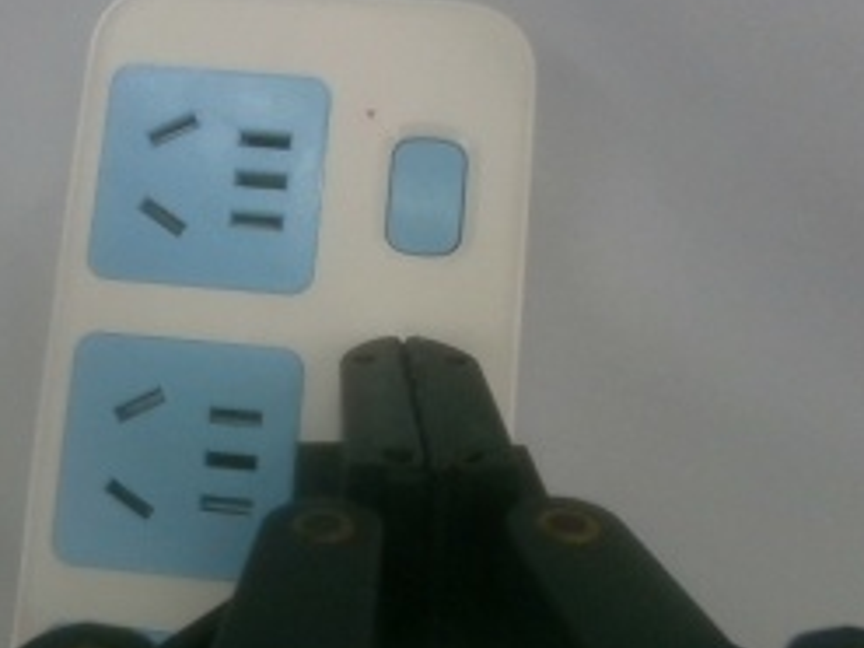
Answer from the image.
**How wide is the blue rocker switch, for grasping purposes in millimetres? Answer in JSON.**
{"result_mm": 11}

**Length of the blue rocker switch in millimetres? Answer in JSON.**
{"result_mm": 18}

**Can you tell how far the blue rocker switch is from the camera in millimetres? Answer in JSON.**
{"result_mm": 115}

